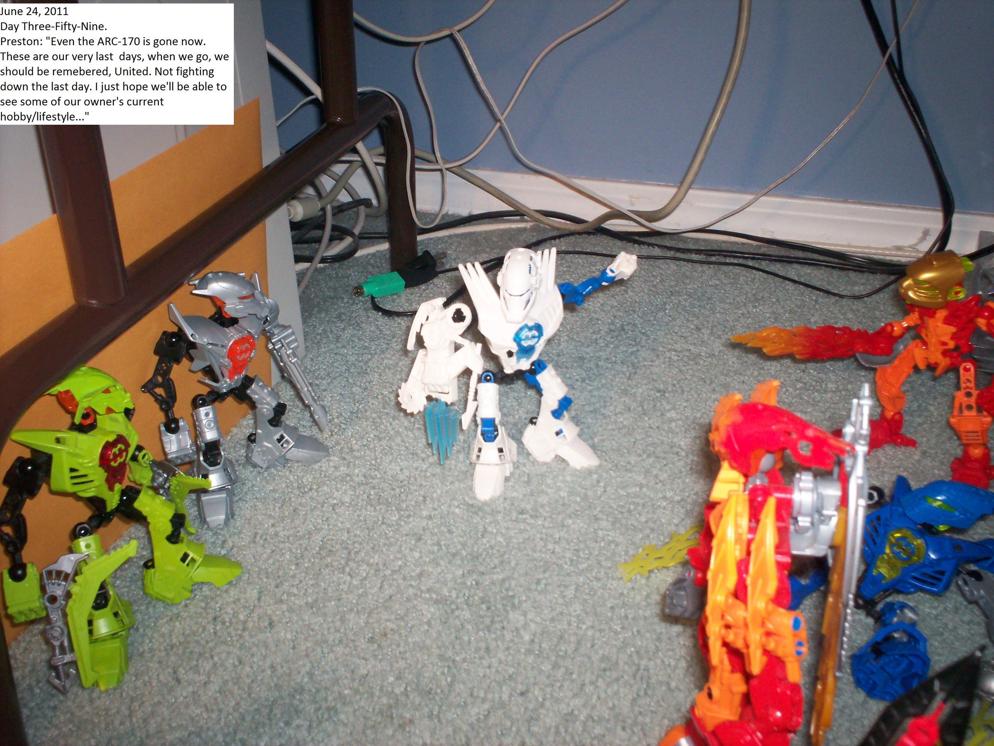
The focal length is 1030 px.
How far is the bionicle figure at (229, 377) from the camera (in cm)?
64.4
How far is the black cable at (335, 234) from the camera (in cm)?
99.0
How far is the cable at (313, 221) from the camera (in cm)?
99.5
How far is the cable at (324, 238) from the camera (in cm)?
93.5
